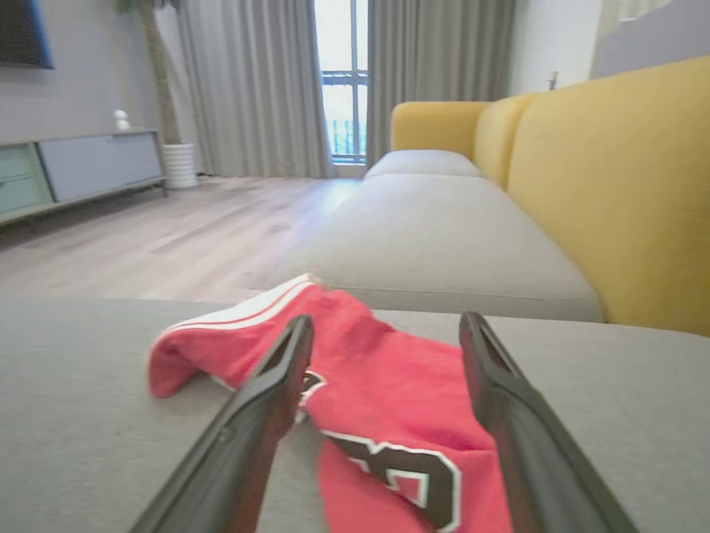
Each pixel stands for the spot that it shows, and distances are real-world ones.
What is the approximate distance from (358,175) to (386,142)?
1.382 ft

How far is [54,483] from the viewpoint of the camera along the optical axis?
211 millimetres

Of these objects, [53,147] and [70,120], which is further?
[70,120]

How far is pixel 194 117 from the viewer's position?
3.72 m

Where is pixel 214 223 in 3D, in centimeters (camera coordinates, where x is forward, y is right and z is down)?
(218.1, -80.2, -24.0)

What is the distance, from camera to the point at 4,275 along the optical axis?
1541mm

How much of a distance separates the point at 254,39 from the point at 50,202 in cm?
227.4

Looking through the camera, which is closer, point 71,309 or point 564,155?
point 71,309

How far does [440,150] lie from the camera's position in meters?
2.57

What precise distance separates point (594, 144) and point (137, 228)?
7.310ft

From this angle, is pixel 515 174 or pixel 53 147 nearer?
pixel 515 174

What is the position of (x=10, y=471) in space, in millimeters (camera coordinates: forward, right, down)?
(219, -213, 126)

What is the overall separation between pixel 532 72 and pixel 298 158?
2192 mm

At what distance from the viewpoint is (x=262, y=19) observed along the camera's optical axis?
3347mm

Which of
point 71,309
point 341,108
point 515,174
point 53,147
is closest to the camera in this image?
point 71,309

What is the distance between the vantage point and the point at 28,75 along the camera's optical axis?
2.24m

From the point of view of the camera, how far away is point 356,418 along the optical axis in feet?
0.63

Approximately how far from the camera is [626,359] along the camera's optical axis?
0.31m

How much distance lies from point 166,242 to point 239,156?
214.3cm

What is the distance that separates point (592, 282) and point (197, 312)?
2.020ft

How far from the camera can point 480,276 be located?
22.10 inches

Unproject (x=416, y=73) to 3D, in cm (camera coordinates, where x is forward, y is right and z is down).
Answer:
(324.4, 53.3, -166.3)

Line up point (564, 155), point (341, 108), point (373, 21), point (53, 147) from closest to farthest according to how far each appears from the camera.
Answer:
point (564, 155), point (53, 147), point (373, 21), point (341, 108)
